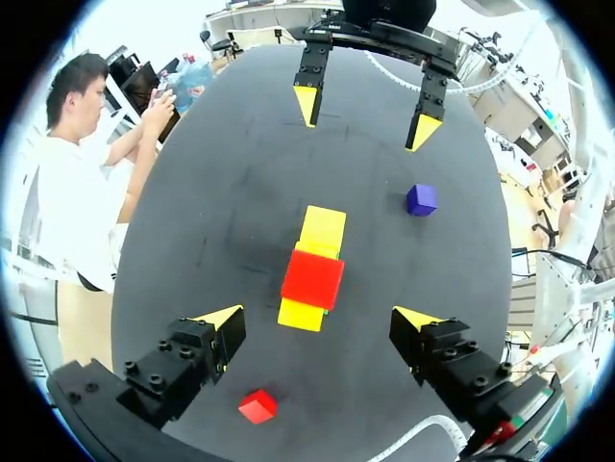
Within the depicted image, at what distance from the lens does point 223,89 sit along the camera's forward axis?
0.334 m

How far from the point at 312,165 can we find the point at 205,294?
0.224 m

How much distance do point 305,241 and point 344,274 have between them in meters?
0.098

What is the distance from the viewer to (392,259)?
0.774 feet

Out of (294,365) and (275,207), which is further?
(275,207)

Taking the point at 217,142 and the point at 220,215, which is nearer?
the point at 220,215

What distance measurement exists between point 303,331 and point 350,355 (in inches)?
2.46

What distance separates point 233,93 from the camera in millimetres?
325

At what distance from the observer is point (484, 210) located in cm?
26.0

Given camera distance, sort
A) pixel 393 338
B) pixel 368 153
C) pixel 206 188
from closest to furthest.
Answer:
pixel 393 338 → pixel 206 188 → pixel 368 153

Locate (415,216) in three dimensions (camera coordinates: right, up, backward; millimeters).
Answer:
(135, 27, -253)

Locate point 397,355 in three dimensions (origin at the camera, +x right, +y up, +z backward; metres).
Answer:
(0.098, -0.146, -0.201)

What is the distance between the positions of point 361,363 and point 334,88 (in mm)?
466

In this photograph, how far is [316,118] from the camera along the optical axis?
0.155m

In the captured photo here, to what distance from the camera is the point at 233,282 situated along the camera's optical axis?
0.225 meters

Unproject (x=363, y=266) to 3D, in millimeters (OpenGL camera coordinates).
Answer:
(55, -36, -233)

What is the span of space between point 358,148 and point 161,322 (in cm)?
38.7

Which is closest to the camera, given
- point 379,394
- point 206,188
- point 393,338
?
point 393,338

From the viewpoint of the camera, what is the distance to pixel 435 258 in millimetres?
237

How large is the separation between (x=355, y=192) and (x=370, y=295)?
0.134m

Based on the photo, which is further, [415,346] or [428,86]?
[428,86]

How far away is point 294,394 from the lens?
0.187m

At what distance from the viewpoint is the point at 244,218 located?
24.7 centimetres
